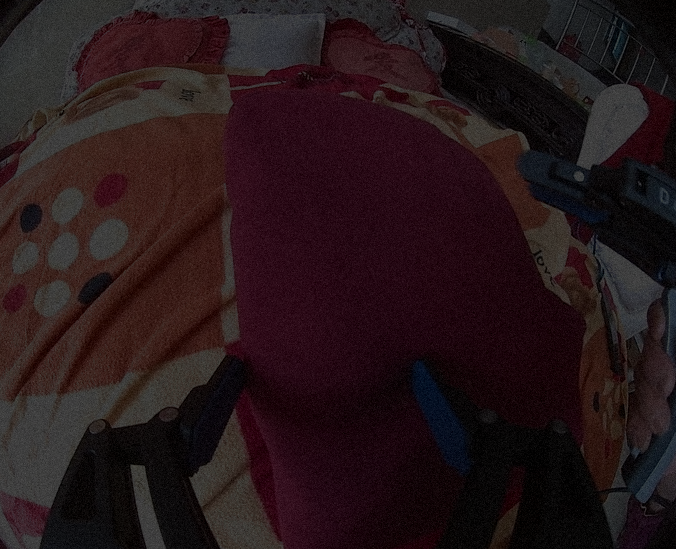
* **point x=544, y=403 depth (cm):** 11.1
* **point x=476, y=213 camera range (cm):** 14.8
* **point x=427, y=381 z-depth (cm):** 9.5
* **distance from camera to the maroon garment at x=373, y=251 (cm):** 12.6
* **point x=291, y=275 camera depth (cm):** 11.8
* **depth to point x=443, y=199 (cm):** 14.6
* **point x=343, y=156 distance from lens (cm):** 14.4
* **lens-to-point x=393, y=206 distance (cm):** 13.7
